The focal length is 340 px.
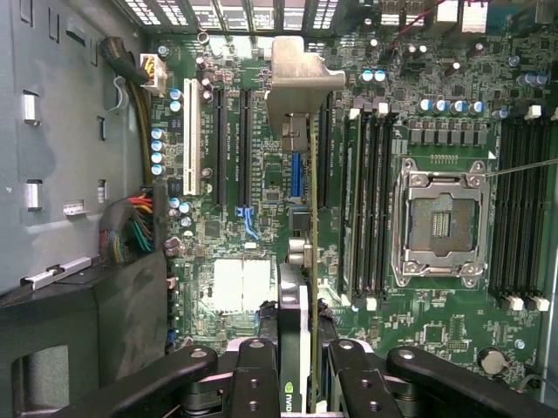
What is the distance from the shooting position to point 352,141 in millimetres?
252

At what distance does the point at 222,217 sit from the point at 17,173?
0.147 meters

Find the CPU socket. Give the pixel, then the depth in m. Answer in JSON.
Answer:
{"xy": [440, 222], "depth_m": 0.272}

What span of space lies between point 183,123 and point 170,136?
1.5 cm

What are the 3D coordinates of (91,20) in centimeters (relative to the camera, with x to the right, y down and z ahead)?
(-10.7, -11.0, 19.3)

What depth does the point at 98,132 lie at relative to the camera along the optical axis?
20.6 centimetres

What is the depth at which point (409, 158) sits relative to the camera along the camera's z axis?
0.881ft

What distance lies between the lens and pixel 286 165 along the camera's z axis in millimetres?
270

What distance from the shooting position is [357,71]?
26.3 centimetres

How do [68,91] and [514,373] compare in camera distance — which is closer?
[68,91]

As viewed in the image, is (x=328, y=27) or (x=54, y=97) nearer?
(x=54, y=97)

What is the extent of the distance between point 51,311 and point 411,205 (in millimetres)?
242

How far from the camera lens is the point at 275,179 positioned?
271 mm

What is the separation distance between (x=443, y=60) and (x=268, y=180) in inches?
6.45

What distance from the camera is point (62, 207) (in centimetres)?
17.3

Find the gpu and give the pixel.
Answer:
(302, 262)

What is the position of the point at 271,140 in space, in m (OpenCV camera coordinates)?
(-0.005, -0.056, 0.268)

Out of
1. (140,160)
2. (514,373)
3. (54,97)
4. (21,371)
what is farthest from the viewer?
(514,373)

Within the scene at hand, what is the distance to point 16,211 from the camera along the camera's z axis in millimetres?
142
